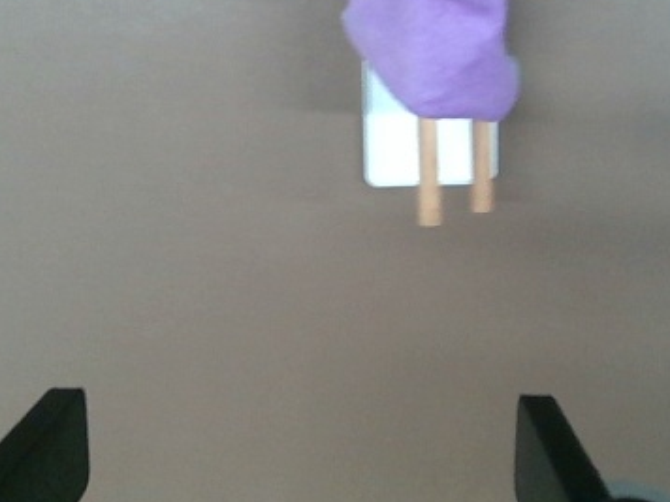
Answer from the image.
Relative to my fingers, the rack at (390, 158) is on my right.
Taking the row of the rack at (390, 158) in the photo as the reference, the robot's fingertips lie below it.
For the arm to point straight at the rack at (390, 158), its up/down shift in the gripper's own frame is 2.5 centimetres up.
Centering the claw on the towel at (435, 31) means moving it 6.3 centimetres right and 11.7 centimetres up.
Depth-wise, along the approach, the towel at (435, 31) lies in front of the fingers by 30.3 centimetres.
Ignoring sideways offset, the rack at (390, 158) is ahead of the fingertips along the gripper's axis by 44.5 centimetres.
